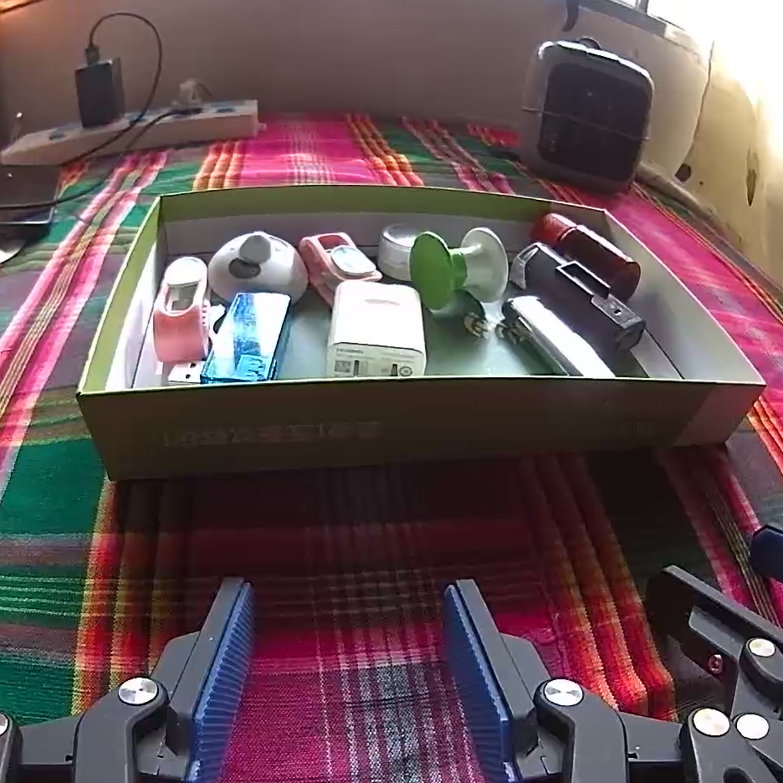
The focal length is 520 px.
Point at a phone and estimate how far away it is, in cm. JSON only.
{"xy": [5, 198], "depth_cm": 26.1}
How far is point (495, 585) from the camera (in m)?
0.135
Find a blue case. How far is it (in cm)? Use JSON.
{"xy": [248, 336], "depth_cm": 16.8}
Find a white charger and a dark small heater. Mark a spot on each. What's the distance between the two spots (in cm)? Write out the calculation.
White charger: at (377, 332), depth ~ 16.7 cm
Dark small heater: at (591, 115), depth ~ 33.0 cm
Difference in the image plane ~ 32.2 cm
Depth difference = 33.0 - 16.7 = 16.3 cm
Straight-line distance = sqrt(difference in the image plane**2 + depth difference**2) = sqrt(32.2**2 + 16.3**2) = 36.1 cm
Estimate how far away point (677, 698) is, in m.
0.112
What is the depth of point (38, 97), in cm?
43.7
